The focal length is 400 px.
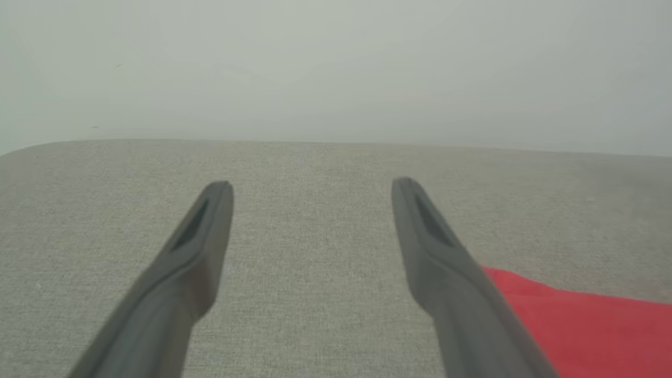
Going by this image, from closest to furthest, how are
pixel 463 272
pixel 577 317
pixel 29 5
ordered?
1. pixel 463 272
2. pixel 577 317
3. pixel 29 5

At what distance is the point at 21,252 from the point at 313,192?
0.804 feet

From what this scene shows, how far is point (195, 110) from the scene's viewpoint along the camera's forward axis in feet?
2.204

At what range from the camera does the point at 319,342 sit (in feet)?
0.849

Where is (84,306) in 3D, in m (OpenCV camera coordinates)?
(-0.169, 0.079, 0.272)

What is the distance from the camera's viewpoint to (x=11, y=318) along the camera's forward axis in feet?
0.857

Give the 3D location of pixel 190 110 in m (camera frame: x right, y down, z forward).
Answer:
(-0.246, -0.134, 0.672)

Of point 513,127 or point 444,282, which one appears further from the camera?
point 513,127

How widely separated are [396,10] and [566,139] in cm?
38.9

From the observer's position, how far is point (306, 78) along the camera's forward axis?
641 mm

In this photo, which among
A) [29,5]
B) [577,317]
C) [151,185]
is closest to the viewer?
[577,317]

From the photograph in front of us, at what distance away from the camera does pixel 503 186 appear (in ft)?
1.379

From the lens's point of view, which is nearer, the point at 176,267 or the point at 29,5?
the point at 176,267

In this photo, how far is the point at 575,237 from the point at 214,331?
0.990ft

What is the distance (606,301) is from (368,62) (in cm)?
46.7

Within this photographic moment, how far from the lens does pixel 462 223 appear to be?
0.362 meters

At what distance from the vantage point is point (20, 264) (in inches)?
11.91

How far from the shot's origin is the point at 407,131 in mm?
695

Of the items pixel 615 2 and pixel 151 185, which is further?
pixel 615 2

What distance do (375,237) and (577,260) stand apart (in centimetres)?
16.3

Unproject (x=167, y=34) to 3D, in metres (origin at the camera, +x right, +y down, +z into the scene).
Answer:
(-0.259, -0.237, 0.601)

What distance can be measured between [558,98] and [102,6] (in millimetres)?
739

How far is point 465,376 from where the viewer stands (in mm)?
66
